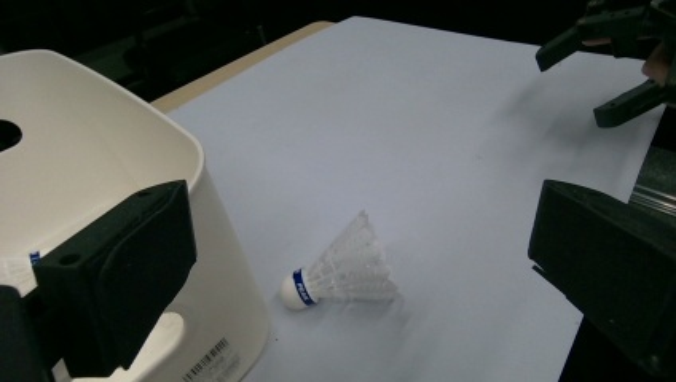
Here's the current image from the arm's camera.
Which is at a greater distance from the camera, the spot at <179, 142> or the spot at <608, 188>? Answer in a sentence.
Answer: For the spot at <179, 142> versus the spot at <608, 188>, the deeper object is the spot at <608, 188>.
The spot at <518, 81> closer than the spot at <357, 276>? Yes or no?
Answer: No
At what distance from the camera does the spot at <209, 24> appear? Answer in a sentence.
Answer: The spot at <209, 24> sits 1407 mm from the camera.
Could you tell me how far apart the spot at <518, 81> and the spot at <179, 142> really are? Answer in a sentence.
Answer: The 3D distance between the spot at <518, 81> and the spot at <179, 142> comes to 428 mm.
